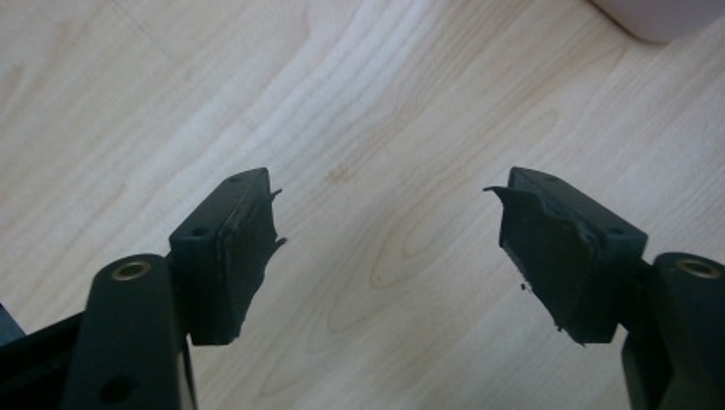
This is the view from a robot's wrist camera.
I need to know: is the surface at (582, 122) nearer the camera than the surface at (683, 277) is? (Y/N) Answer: N.
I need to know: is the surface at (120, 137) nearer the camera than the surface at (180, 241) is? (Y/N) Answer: N.
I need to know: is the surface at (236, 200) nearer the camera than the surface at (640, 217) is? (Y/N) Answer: Y.
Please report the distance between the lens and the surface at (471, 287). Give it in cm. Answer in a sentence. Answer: That's 18.3 cm.
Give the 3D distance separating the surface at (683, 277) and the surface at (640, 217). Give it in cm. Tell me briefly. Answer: 14.3 cm
